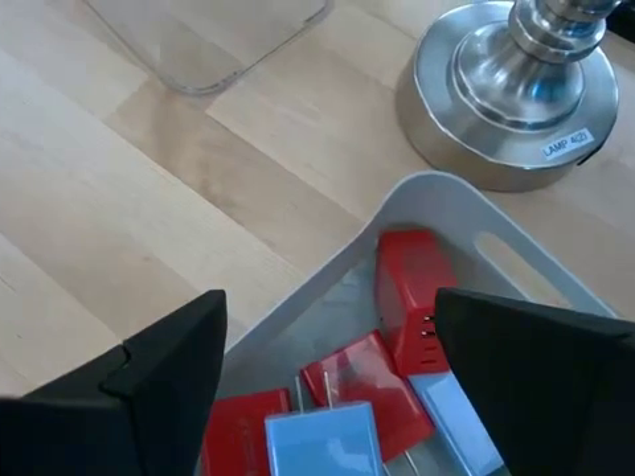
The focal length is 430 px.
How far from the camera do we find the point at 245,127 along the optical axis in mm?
284

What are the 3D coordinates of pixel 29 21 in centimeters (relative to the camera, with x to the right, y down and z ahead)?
(-21.0, -15.8, 29.9)

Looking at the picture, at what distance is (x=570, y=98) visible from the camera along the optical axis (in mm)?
252

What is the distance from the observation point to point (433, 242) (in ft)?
0.70

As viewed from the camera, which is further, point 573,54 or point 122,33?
point 122,33

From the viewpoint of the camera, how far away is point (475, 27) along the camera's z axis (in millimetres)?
273

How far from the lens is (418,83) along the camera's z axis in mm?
265

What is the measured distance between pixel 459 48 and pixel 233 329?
0.22 meters

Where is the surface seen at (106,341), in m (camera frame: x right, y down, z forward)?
(-0.118, 0.058, 0.234)

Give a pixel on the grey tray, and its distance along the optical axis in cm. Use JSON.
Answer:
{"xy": [430, 198], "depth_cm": 20.0}

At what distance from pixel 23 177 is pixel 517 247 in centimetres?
28.6

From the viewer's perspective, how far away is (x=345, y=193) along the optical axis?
275 millimetres

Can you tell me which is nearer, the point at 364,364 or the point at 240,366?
the point at 364,364

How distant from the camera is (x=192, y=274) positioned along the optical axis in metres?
0.25

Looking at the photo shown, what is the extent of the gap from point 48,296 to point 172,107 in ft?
0.47

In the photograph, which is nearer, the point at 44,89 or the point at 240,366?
the point at 240,366

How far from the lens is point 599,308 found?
7.06 inches

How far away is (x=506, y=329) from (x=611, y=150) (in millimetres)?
284
